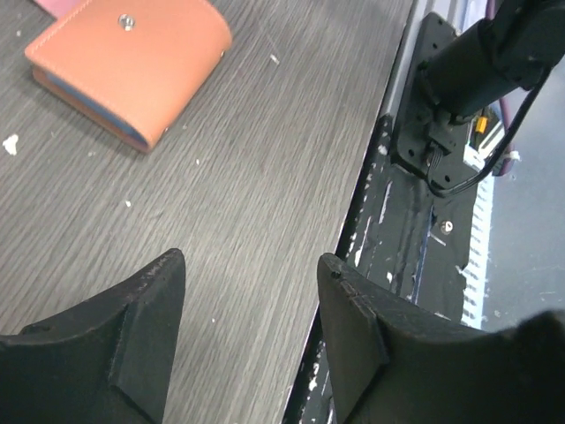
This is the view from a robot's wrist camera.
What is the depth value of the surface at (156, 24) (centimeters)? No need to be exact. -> Maybe 22 cm.
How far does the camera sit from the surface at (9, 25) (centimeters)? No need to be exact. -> The depth is 20 cm.
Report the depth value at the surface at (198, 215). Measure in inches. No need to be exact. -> The camera is 9 in from the surface at (198, 215).
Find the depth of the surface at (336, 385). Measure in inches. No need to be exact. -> Close to 5 in.
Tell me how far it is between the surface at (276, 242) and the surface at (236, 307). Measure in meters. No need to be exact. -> 0.05 m
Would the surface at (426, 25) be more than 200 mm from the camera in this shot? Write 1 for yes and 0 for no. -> 1
